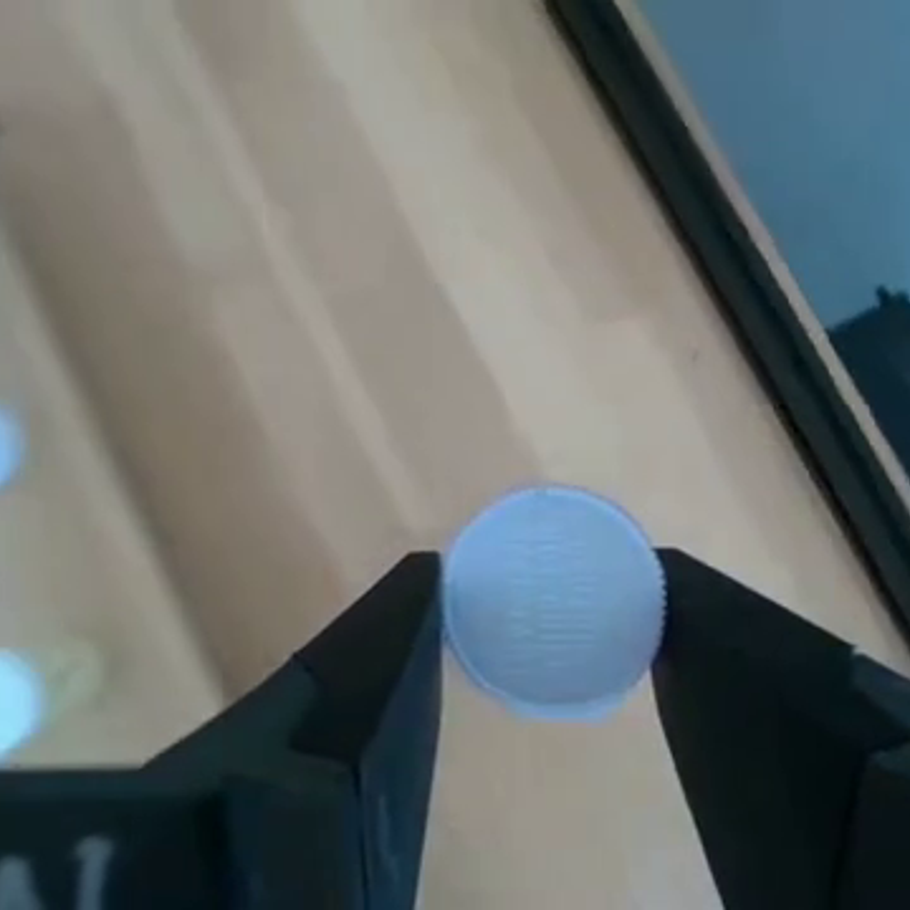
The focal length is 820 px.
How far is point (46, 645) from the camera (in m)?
0.277
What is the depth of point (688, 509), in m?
0.338
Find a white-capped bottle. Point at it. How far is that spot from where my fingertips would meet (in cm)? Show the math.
Where the fingertips would meet: pixel (544, 587), depth ≈ 10.9 cm
White-capped bottle: pixel (554, 600), depth ≈ 9.5 cm
Ahead = object depth − fingertip depth = 9.5 − 10.9 = -1.4 cm
Right of the fingertips ≈ 0.0 cm
Down from the fingertips ≈ -0.1 cm
Total distance = √(ahead² + right² + down²) = √((-1.4)² + 0.0² + (-0.1)²) = 1.4 cm
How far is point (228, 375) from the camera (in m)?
0.335
